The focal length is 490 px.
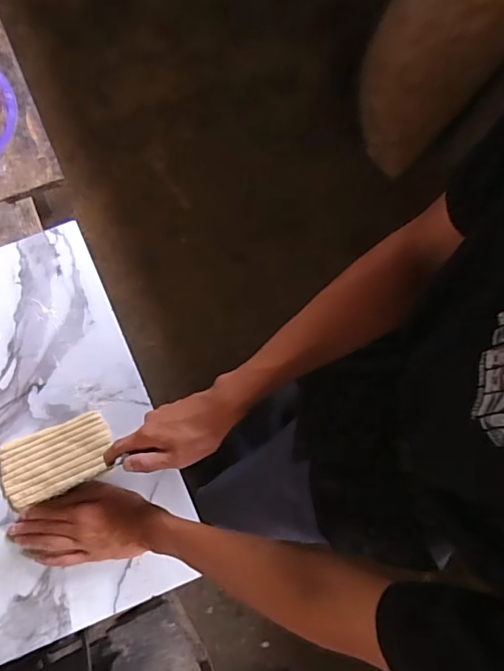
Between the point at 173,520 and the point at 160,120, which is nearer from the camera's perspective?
the point at 173,520

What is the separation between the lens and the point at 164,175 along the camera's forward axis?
5.398 ft

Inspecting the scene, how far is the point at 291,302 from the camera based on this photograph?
5.343 ft

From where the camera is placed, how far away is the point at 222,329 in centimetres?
154.2

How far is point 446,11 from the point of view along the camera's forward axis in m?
1.411

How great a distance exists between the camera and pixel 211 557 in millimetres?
450

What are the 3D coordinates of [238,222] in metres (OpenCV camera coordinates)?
(-0.069, -0.354, 1.685)

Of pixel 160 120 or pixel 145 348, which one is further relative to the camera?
pixel 160 120

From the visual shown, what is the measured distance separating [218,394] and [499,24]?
1.383 m

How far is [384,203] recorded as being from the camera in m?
1.747

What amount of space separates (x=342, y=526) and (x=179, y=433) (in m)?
0.222

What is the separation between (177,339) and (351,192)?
2.477ft

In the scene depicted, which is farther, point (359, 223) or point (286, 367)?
point (359, 223)

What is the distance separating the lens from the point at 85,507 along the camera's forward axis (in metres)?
0.521

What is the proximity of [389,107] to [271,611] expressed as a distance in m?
1.598

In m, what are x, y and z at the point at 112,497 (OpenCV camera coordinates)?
(-0.167, 0.194, 0.537)

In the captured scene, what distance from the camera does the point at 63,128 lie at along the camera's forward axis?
1.642 metres

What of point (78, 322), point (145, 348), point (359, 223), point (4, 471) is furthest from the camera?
point (359, 223)

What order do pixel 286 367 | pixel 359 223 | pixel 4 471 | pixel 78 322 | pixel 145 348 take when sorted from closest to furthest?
pixel 286 367 → pixel 4 471 → pixel 78 322 → pixel 145 348 → pixel 359 223

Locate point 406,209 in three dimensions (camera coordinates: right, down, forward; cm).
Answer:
(46.4, -38.1, 174.2)

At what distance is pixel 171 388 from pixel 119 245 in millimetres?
529

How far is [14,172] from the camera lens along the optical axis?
2.215 ft

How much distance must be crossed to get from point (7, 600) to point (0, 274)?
1.372 ft
